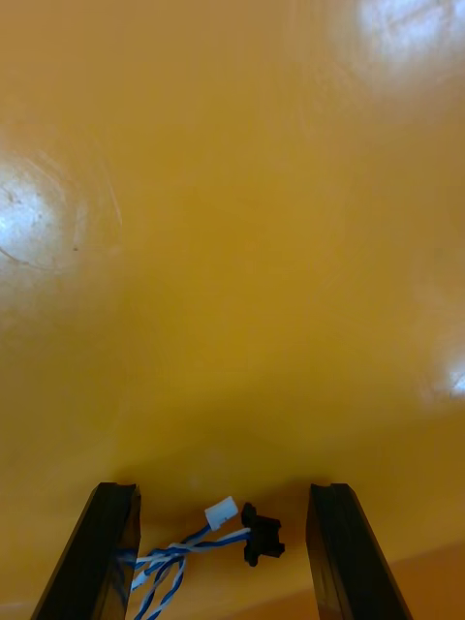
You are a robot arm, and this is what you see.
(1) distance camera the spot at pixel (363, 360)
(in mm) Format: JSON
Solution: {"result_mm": 93}
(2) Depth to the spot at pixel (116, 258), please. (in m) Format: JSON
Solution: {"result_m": 0.085}
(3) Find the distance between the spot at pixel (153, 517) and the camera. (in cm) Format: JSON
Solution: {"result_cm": 10.7}
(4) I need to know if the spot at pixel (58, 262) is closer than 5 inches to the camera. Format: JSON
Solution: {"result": true}
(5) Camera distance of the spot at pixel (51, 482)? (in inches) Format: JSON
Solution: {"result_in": 4.1}
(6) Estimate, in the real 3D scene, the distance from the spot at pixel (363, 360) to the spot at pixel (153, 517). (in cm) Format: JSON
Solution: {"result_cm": 7.2}
